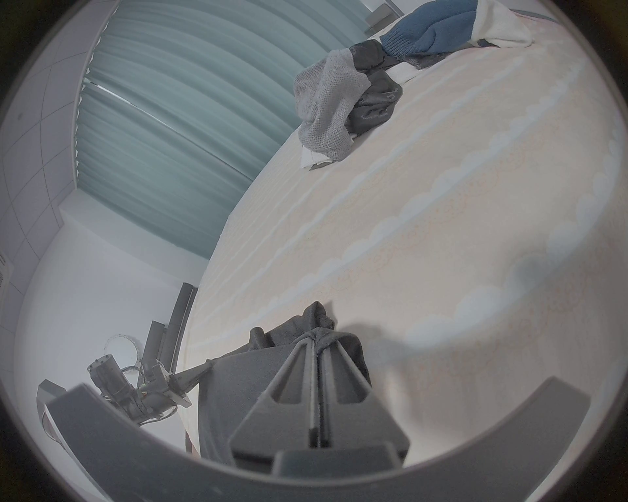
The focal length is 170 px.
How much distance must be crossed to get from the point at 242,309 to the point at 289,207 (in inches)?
7.44

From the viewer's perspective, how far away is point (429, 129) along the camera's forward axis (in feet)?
0.396

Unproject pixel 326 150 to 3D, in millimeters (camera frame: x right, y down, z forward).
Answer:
(17, -139, 211)

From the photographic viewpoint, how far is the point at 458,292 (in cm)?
6.7

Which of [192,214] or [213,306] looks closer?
[213,306]

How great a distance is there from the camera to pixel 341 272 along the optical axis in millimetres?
134

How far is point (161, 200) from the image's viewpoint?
148.3cm

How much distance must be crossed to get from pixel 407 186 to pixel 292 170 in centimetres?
35.2

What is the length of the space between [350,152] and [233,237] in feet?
1.865

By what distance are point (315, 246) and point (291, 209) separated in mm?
126

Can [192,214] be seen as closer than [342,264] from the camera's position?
No

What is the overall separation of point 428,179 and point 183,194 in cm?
210.8

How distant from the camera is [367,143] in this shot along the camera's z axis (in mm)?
192

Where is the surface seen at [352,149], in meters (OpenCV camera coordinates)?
(0.055, -0.145, 0.215)

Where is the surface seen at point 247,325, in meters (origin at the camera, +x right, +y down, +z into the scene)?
(-0.093, 0.103, 0.217)

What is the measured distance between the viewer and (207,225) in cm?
184.6

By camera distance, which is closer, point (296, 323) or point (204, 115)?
point (296, 323)

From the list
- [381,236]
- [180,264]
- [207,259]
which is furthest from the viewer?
[207,259]

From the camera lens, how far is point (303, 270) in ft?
0.575

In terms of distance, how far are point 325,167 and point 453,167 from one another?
199 millimetres

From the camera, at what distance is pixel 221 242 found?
2.924ft

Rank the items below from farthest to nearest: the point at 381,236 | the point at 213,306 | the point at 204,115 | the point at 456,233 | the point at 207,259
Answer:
1. the point at 207,259
2. the point at 204,115
3. the point at 213,306
4. the point at 381,236
5. the point at 456,233

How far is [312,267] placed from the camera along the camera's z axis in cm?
16.5
